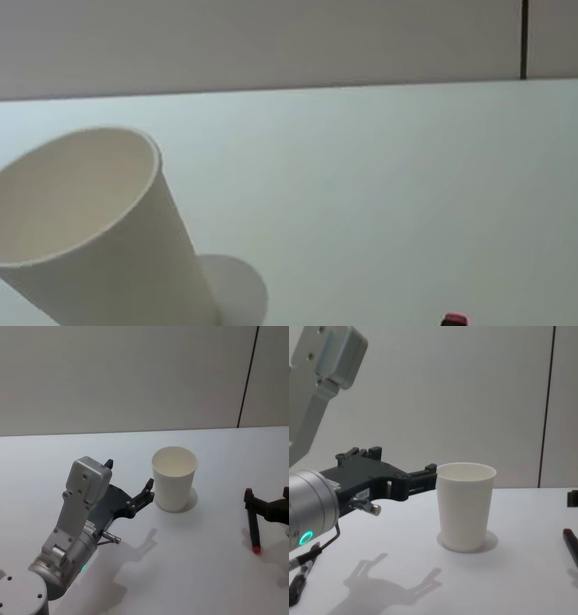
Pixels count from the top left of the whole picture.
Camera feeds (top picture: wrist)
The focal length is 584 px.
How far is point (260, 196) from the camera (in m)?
0.41
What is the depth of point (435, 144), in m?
0.42
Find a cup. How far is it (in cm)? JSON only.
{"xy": [96, 248], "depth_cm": 23.4}
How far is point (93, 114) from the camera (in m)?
0.51
